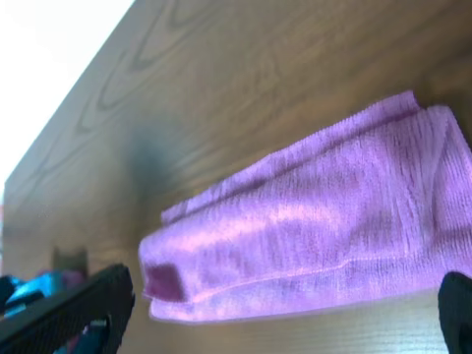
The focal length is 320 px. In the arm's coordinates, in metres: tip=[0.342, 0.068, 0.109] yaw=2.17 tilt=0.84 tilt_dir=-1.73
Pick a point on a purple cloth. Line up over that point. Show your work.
Purple cloth: at (342, 224)
Where the gripper would land: (405, 255)
Offset right in the picture: about -0.037 m
Offset up in the picture: about 0.015 m
Picture right, in the arm's axes = (cos(yaw), sin(yaw)) = (cos(2.17), sin(2.17)) = (-0.564, 0.826)
Picture up, in the arm's axes = (-sin(yaw), cos(yaw)) = (-0.826, -0.564)
Move = offset right * picture right + offset up * picture up = -0.037 * (-0.564, 0.826) + 0.015 * (-0.826, -0.564) = (0.008, -0.039) m
Goal = tip + move = (0.342, 0.068) + (0.008, -0.039) = (0.350, 0.029) m
Length of the move = sqrt(0.008^2 + (-0.039)^2) = 0.040 m
Lined up already (within 0.02 m)? 0.040 >= 0.02, so no
